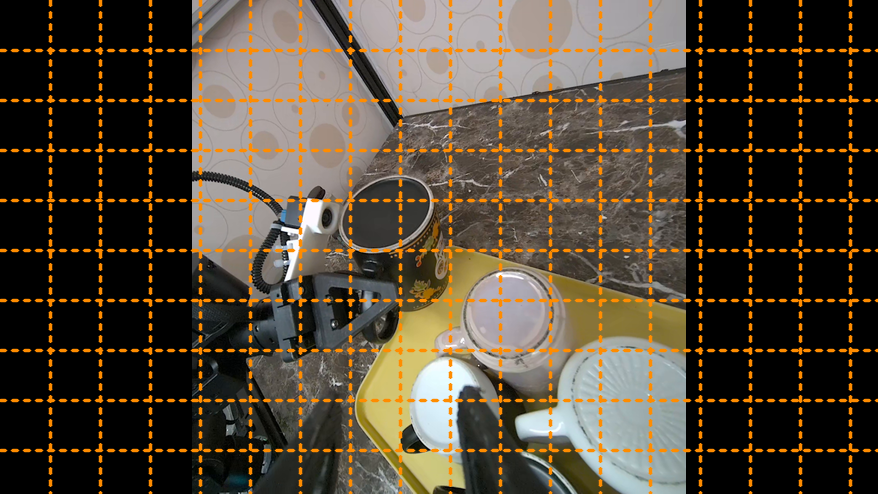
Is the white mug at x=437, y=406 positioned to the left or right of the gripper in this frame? right
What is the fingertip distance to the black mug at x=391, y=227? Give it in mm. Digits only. 192
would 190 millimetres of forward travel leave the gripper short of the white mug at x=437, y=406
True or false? False
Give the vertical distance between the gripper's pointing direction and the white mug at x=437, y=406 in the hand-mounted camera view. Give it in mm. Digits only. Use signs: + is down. 132
